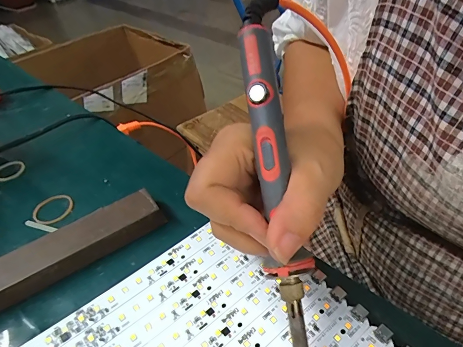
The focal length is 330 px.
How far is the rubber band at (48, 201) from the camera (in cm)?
29.3
